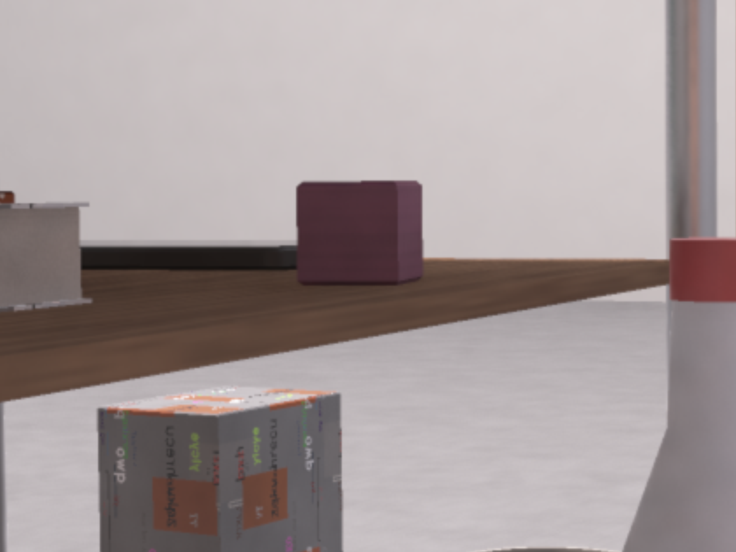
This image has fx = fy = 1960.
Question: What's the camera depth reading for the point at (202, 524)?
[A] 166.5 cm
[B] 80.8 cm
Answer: B

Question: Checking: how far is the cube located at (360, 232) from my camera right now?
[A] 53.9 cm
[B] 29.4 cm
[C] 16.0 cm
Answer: A

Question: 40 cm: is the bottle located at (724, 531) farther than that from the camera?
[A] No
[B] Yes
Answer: B

